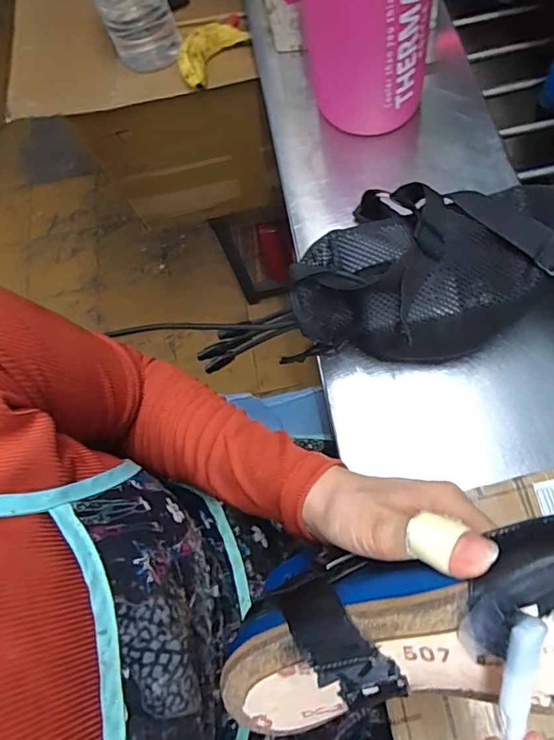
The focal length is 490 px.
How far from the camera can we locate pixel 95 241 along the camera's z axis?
5.152 ft

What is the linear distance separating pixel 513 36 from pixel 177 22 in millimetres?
512

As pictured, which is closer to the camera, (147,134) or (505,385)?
(505,385)

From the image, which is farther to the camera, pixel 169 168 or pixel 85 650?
pixel 169 168

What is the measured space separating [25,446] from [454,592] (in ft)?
0.615

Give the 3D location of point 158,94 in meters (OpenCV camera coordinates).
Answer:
(-0.158, -0.385, 0.696)

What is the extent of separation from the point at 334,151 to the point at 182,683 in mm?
478

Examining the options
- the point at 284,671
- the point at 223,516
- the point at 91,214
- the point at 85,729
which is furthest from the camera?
the point at 91,214

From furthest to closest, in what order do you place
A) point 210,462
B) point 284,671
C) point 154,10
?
point 154,10 > point 210,462 > point 284,671

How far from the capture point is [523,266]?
346mm

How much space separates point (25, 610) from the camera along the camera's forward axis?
7.76 inches

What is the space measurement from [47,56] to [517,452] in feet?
2.697

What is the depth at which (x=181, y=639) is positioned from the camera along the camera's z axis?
0.232 metres

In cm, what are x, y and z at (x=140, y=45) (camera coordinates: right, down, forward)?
(-18.8, -46.7, 71.8)

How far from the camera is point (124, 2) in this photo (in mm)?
664

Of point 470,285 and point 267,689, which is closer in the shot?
point 267,689

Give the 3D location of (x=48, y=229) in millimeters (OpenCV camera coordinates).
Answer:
(-682, -437, 1608)

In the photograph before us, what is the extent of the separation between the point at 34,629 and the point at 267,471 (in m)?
0.133

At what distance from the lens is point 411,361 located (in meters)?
0.408

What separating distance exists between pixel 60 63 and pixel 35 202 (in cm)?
102.0

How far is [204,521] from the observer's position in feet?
1.345

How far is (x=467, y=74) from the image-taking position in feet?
1.697

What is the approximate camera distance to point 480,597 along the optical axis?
189 mm
